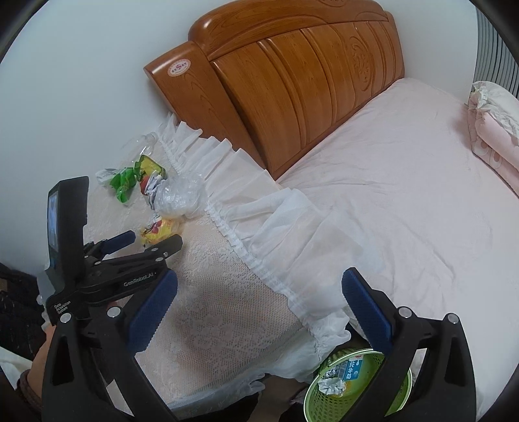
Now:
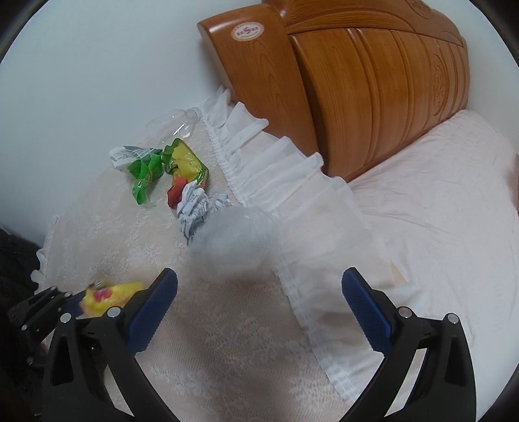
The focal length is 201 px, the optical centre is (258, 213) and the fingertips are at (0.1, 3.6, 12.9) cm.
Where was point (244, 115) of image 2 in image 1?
[186, 129]
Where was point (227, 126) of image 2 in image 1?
[175, 140]
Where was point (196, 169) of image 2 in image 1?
[157, 171]
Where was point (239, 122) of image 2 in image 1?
[183, 135]
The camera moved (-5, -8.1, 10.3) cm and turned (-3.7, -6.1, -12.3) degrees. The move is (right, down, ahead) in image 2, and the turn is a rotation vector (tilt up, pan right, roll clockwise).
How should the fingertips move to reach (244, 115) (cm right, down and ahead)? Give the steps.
Match in image 1: (186, 129)
Lens distortion: too large to triangulate
Estimated depth ≈ 30.1 cm
Right of the camera ≈ -2.4 cm
Down from the camera ≈ -16.2 cm
Offset = (right, down, depth) − fingertips = (-2.4, -16.2, 30.1) − (0.1, 3.6, 12.9) = (-2.5, -19.8, 17.2) cm
Between the fingers? no
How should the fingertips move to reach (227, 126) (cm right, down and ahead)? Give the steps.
Match in image 1: (175, 140)
Lens distortion: too large to triangulate
Estimated depth ≈ 29.3 cm
Right of the camera ≈ -5.0 cm
Down from the camera ≈ -13.8 cm
Offset = (right, down, depth) − fingertips = (-5.0, -13.8, 29.3) − (0.1, 3.6, 12.9) = (-5.1, -17.4, 16.4) cm
Between the fingers? no
